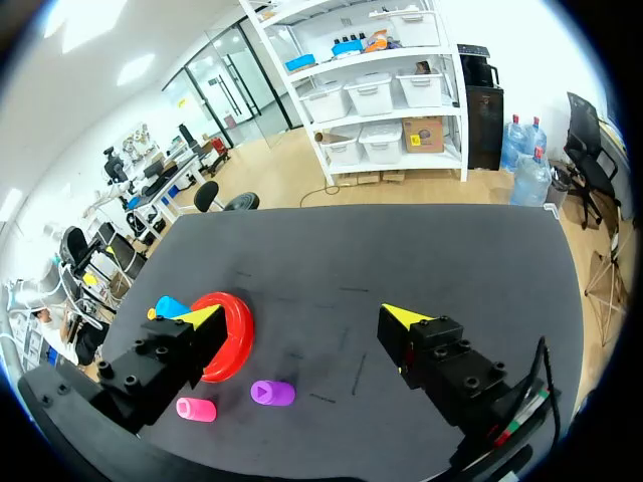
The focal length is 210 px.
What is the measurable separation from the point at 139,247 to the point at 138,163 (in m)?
1.88

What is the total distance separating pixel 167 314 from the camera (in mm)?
231

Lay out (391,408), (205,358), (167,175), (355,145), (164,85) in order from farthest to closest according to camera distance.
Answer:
(164,85) > (167,175) > (355,145) > (391,408) > (205,358)

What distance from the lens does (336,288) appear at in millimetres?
308

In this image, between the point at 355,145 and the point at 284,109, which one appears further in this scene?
the point at 284,109

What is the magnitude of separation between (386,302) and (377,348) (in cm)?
6.4

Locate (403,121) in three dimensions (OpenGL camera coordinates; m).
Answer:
(0.639, 0.777, -1.198)

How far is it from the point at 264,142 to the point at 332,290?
3.68 m

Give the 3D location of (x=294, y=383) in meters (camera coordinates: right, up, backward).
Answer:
(-0.019, -0.194, -0.229)

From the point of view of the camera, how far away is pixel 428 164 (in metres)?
1.26

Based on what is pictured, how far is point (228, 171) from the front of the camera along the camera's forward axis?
3174 mm

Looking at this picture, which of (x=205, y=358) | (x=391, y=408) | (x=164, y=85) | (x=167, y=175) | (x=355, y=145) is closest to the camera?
(x=205, y=358)

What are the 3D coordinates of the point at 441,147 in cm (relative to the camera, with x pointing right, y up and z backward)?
(94.4, 62.9, -121.5)

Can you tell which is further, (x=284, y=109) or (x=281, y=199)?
(x=284, y=109)

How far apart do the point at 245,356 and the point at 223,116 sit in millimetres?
4710

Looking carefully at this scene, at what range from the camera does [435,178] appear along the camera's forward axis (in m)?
1.37

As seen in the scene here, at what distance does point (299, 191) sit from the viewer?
6.304ft

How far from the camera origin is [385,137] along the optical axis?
1.27 metres

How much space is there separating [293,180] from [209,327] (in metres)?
2.11

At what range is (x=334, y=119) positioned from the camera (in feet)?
4.20

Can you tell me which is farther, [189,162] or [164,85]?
[164,85]

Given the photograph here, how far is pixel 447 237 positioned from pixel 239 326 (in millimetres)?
354

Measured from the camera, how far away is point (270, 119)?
342.1 centimetres
